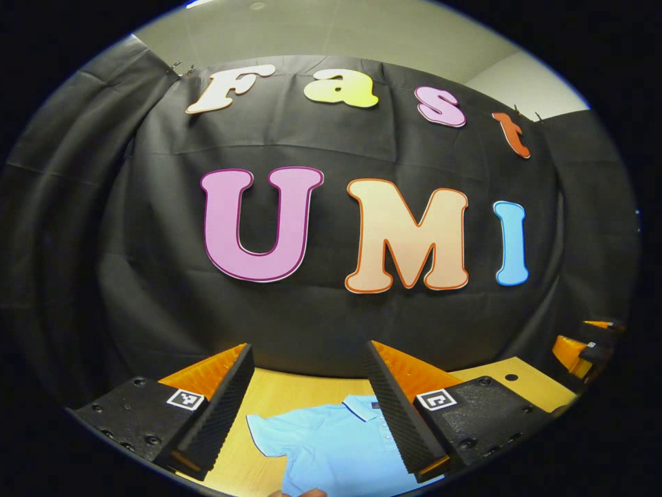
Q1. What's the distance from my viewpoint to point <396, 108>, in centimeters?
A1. 54.5 cm

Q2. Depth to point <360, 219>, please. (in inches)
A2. 19.4 in

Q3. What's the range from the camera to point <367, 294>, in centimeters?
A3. 49.1 cm

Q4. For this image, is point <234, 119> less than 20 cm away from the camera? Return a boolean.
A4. False

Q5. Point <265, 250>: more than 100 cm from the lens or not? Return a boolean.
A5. False

